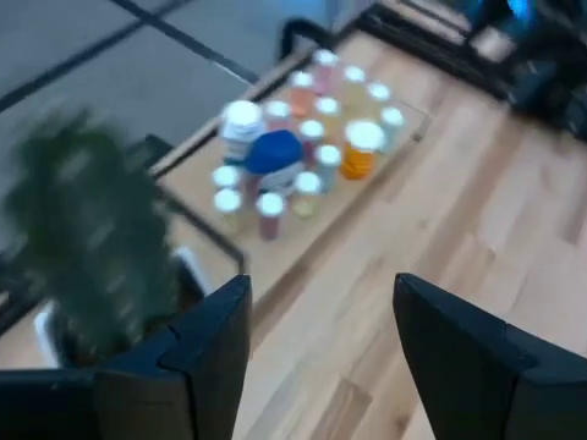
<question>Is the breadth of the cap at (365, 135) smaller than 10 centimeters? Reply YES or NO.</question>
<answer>YES</answer>
